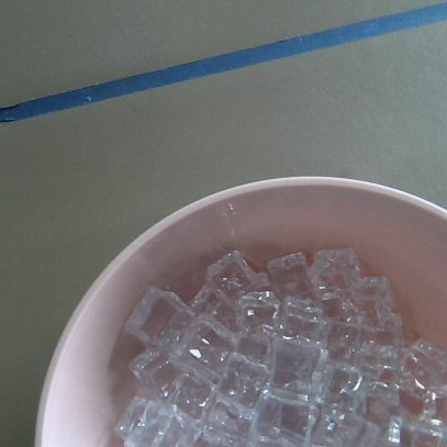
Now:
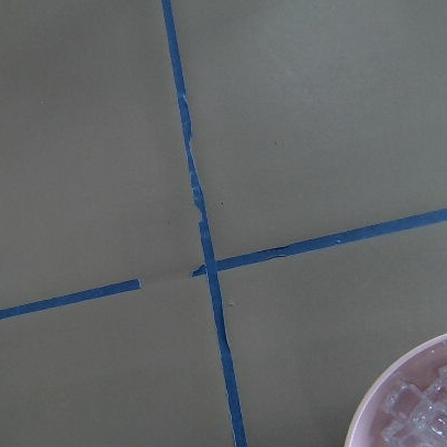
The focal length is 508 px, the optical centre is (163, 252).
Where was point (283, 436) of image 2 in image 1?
[6, 383]
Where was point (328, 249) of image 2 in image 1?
[74, 111]
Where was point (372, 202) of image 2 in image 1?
[135, 43]
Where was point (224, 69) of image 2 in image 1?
out of view
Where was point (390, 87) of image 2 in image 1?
out of view
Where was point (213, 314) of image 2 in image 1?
out of view
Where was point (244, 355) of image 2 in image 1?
out of view
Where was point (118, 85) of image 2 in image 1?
out of view
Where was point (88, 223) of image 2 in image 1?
out of view
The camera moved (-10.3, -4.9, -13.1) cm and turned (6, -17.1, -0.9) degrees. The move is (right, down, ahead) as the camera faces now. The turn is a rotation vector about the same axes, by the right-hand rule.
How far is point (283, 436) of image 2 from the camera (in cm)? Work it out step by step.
Match in image 1: (6, 383)
Lens distortion: small
With the camera's turn undone = (6, 383) rotated by (-6, 17.1, 0.9) degrees = (158, 433)
Shift in x = 158 - 283 = -125 px
Pixels from centre = 158 - 163 = -5 px
Depth = (focal length * move right - pixels from centre * move ahead) / shift = (508 * (-10.3) - (-5) * (-13.1)) / (-125) = (-5232.4 - 65.5) / (-125) = -5297.9 / (-125) = 42.4 cm
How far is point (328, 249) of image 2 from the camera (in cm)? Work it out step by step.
Match in image 1: (74, 111)
Lens distortion: small
With the camera's turn undone = (74, 111) rotated by (-6, 17.1, 0.9) degrees = (229, 168)
Shift in x = 229 - 328 = -99 px
Pixels from centre = 229 - 163 = 66 px
Depth = (focal length * move right - pixels from centre * move ahead) / shift = (508 * (-10.3) - 66 * (-13.1)) / (-99) = (-5232.4 - (-864.6)) / (-99) = -4367.8 / (-99) = 44.1 cm
